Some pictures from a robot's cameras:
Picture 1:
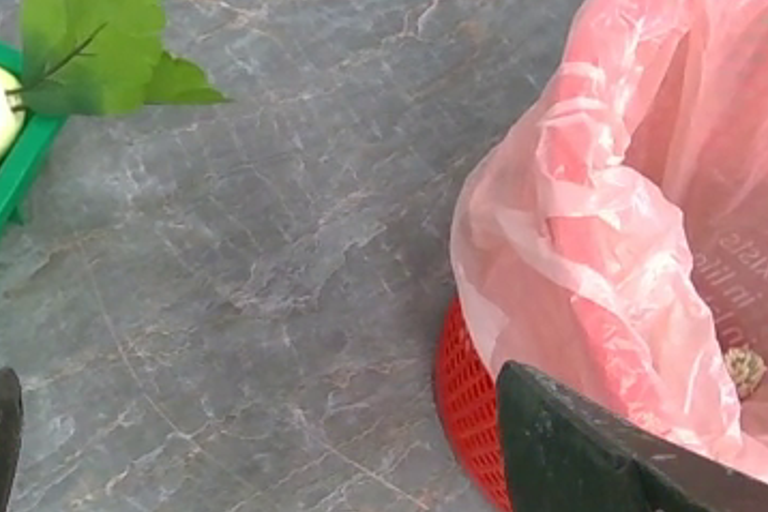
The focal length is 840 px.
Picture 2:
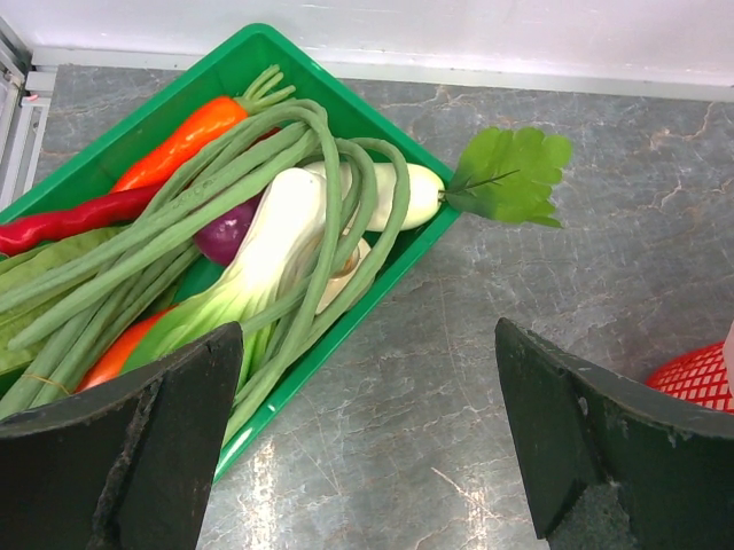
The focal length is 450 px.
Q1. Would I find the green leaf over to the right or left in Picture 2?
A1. Right

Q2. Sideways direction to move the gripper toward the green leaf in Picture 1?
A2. Left

